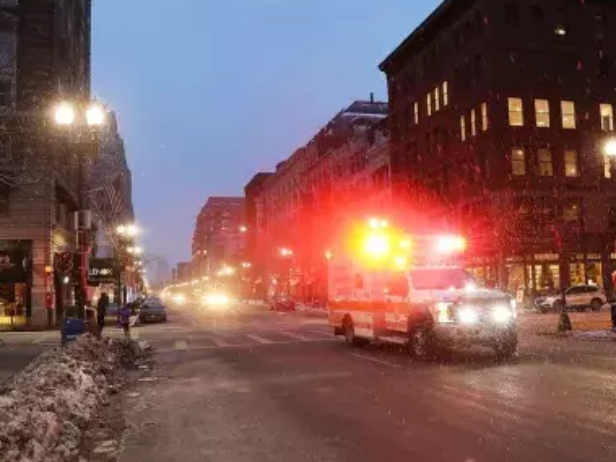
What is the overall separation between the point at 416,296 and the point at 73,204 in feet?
118

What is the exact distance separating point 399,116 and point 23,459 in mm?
60028

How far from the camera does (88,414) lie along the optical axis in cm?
1057

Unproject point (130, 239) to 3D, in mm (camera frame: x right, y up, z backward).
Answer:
(-18132, -921, -75120)

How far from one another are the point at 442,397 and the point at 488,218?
37.1 m

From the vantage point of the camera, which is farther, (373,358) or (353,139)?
(353,139)

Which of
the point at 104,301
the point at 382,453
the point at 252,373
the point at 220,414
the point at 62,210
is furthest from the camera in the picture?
the point at 62,210

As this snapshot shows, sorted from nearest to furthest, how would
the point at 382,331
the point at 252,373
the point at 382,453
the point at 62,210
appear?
the point at 382,453 → the point at 252,373 → the point at 382,331 → the point at 62,210

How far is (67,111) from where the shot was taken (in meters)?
22.0

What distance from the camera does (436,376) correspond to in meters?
14.4

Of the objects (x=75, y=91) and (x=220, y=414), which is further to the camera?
(x=75, y=91)

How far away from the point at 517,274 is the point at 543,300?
764 cm

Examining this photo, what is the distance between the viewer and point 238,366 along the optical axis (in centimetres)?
1810

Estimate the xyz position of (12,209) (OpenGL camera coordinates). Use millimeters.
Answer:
(-16720, 1237, -41536)

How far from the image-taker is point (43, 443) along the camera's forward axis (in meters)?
7.58

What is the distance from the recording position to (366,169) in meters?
69.6

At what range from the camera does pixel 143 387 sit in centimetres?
1476

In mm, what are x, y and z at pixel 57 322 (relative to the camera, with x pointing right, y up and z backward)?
(-14051, -5161, -41172)

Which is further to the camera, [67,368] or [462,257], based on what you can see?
[462,257]

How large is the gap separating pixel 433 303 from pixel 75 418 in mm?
9975

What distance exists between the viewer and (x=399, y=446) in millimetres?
8344

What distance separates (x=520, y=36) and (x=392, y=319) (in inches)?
1445

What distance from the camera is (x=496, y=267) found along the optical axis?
5058 cm
